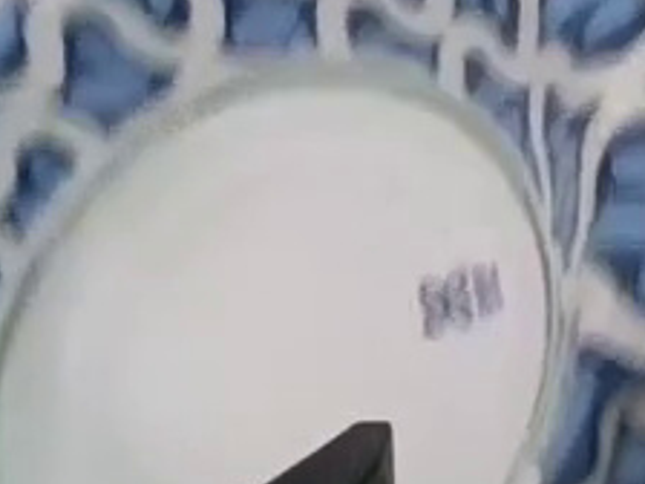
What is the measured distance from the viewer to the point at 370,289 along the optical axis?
200mm

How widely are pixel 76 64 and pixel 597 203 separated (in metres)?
0.137

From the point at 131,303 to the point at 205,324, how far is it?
2.1 cm

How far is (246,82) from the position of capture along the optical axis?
0.228 m

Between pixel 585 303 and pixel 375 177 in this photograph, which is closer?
pixel 585 303

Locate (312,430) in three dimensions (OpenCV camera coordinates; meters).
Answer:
(-0.002, 0.039, 0.191)

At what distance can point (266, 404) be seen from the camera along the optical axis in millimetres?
199

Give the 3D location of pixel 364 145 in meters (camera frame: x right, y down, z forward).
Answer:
(0.010, -0.021, 0.213)

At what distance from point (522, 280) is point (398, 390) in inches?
1.30

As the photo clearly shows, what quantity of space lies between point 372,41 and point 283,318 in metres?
0.064

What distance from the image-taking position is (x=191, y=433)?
0.666ft

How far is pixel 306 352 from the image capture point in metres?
0.201

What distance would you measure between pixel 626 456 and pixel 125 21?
0.155 metres

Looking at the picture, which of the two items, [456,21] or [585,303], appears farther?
[456,21]

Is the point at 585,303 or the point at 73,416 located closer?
the point at 585,303

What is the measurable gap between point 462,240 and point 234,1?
77 millimetres

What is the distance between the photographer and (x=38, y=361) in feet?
0.731

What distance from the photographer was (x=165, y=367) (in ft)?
0.700

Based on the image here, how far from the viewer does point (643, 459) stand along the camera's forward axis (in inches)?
4.84

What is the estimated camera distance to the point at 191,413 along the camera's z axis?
0.205m

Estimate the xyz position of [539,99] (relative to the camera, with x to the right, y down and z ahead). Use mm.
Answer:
(40, -26, 168)
